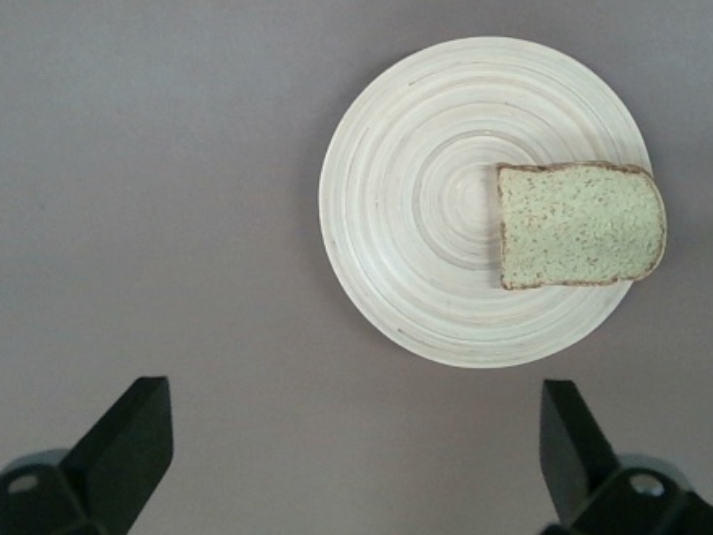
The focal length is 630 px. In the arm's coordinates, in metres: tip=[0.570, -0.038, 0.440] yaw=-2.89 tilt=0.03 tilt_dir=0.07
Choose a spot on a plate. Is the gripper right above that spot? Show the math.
Plate: at (407, 184)
Where the gripper would land: (397, 207)
Offset right in the picture: about 0.010 m
Offset up in the picture: about 0.021 m
Picture right, in the arm's axes = (cos(yaw), sin(yaw)) = (cos(-2.89), sin(-2.89)) = (-0.969, -0.249)
Picture up, in the arm's axes = (-sin(yaw), cos(yaw)) = (0.249, -0.969)
Move = offset right * picture right + offset up * picture up = 0.010 * (-0.969, -0.249) + 0.021 * (0.249, -0.969) = (-0.004, -0.023) m
Goal = tip + move = (0.570, -0.038) + (-0.004, -0.023) = (0.566, -0.061) m
Distance to move = sqrt((-0.004)^2 + (-0.023)^2) = 0.023 m
Lined up (within 0.02 m)? 0.023 >= 0.02, so no
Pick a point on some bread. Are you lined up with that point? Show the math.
Bread: at (582, 224)
Where the gripper would land: (397, 207)
Offset right in the picture: about 0.165 m
Offset up in the picture: about -0.013 m
Picture right, in the arm's axes = (cos(yaw), sin(yaw)) = (cos(-2.89), sin(-2.89)) = (-0.969, -0.249)
Picture up, in the arm's axes = (-sin(yaw), cos(yaw)) = (0.249, -0.969)
Move = offset right * picture right + offset up * picture up = 0.165 * (-0.969, -0.249) + (-0.013) * (0.249, -0.969) = (-0.163, -0.028) m
Goal = tip + move = (0.570, -0.038) + (-0.163, -0.028) = (0.407, -0.066) m
Distance to move = sqrt((-0.163)^2 + (-0.028)^2) = 0.165 m
Lined up (within 0.02 m)? 0.165 >= 0.02, so no
